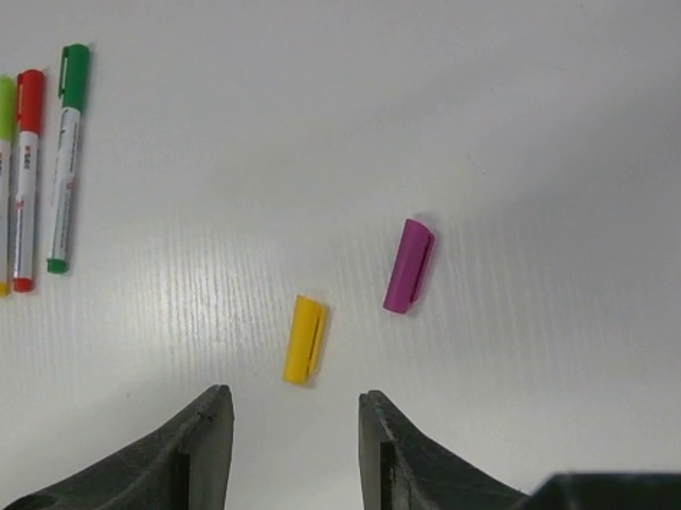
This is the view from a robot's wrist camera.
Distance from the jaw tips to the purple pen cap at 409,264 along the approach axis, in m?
0.103 metres

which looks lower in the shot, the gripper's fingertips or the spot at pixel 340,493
the spot at pixel 340,493

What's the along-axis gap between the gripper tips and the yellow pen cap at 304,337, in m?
0.086 metres

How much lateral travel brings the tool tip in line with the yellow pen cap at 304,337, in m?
left: 0.003 metres

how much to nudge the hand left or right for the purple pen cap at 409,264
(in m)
right: 0.044 metres

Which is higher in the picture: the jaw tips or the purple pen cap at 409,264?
the purple pen cap at 409,264

